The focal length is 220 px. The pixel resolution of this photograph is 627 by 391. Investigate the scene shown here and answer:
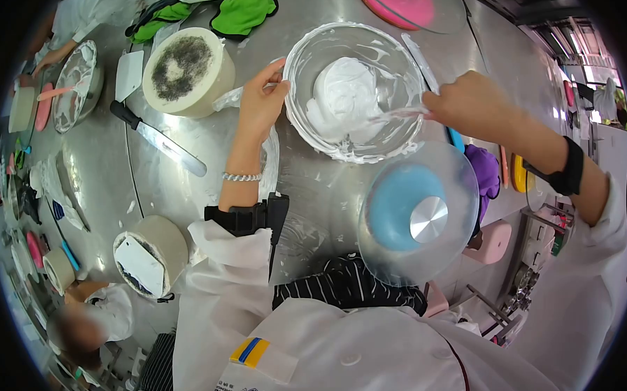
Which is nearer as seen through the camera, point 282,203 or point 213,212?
point 213,212

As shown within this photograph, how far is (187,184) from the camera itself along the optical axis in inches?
14.51

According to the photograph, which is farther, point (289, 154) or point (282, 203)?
point (289, 154)

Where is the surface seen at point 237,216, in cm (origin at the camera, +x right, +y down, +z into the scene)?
(-9.1, 2.5, 24.6)

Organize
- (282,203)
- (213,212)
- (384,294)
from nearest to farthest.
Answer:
(213,212) < (282,203) < (384,294)

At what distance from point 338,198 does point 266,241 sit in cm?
18.8

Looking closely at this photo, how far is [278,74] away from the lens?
0.893 ft

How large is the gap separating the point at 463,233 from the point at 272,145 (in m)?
0.445

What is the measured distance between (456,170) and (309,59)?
1.158 ft

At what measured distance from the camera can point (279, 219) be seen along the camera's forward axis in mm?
290

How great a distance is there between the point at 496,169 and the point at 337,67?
0.447 m

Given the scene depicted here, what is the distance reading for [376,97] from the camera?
14.59 inches

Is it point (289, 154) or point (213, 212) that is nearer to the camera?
point (213, 212)

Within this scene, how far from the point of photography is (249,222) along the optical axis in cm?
25.6

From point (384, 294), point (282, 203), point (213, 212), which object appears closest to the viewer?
point (213, 212)

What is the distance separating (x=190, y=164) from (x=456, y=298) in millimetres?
3040

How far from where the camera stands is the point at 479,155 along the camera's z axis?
39.9cm

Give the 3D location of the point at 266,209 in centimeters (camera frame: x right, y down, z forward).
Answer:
(-6.2, 1.9, 27.8)

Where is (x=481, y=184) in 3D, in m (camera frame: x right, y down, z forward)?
(0.413, -0.029, 0.409)

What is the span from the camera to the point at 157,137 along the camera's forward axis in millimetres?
338

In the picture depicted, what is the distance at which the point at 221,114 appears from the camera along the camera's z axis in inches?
14.38

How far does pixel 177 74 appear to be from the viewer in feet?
0.778

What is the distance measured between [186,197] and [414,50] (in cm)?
57.8
